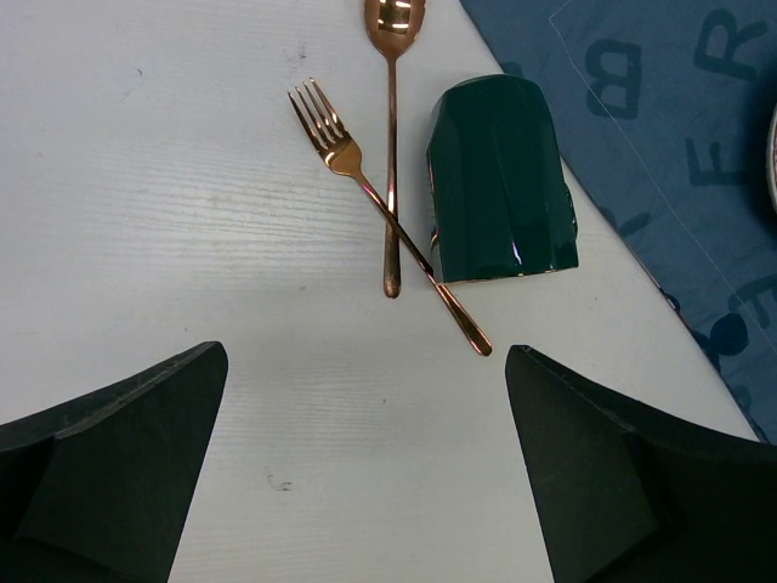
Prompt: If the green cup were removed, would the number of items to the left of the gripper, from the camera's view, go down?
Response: No.

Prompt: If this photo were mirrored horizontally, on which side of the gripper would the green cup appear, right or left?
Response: Left.

